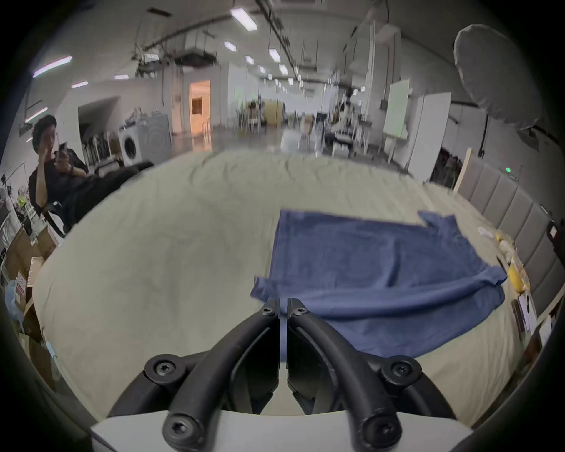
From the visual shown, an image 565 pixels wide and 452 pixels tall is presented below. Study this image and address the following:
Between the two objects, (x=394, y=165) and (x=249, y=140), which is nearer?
(x=394, y=165)

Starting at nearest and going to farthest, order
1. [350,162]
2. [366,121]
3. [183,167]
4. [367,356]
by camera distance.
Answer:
[367,356] < [183,167] < [350,162] < [366,121]

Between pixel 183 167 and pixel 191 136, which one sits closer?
pixel 183 167

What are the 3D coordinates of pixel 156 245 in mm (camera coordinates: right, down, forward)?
(-236, 36, 256)

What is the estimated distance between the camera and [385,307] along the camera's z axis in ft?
0.593

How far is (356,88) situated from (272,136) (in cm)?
425.2

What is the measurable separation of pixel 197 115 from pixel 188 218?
24.841 ft

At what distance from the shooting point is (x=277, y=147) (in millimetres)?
3513

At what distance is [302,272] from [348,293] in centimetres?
7.5

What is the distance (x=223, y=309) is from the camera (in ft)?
0.609

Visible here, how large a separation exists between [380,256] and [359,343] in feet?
0.570

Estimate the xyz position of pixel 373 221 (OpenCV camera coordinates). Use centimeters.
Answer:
(21.6, -1.2, 36.3)

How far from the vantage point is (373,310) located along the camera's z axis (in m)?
0.181

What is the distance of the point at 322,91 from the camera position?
511.7 cm

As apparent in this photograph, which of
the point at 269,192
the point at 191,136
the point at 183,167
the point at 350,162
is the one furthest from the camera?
the point at 191,136

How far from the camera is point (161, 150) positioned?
1770 millimetres

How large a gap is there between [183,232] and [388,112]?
492.9 centimetres

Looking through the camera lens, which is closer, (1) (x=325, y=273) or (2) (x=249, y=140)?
(1) (x=325, y=273)

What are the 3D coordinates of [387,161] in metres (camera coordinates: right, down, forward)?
(2.489, -1.546, 3.311)

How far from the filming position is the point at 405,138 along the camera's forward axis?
260.5 cm

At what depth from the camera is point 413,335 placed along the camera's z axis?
0.151 metres

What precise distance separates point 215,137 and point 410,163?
5.305 metres

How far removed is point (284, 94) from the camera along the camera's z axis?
5.344 m
